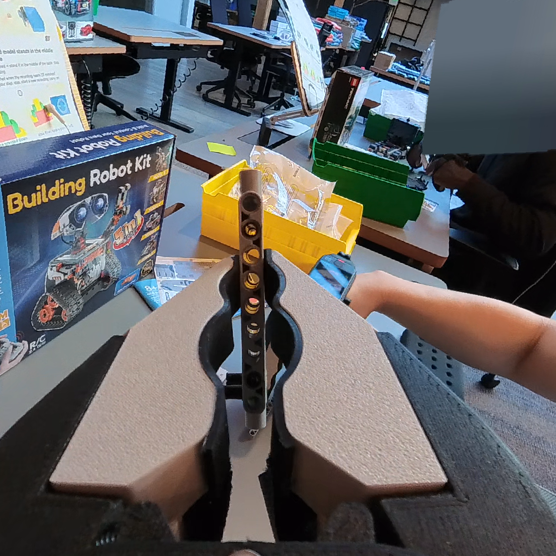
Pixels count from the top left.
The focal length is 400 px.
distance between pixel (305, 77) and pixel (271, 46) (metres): 3.261
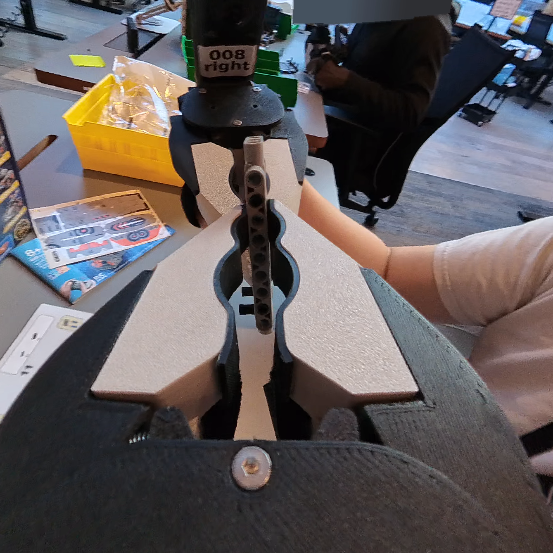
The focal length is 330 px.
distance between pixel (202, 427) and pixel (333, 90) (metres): 1.028
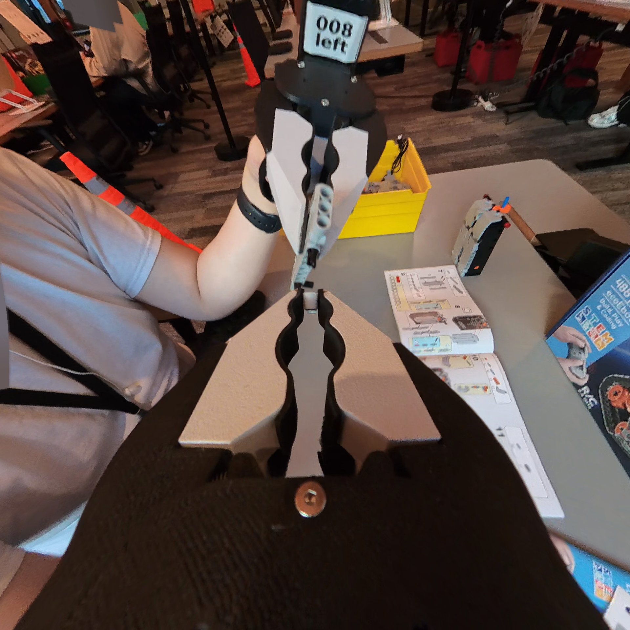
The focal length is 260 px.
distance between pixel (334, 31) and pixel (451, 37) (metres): 4.647
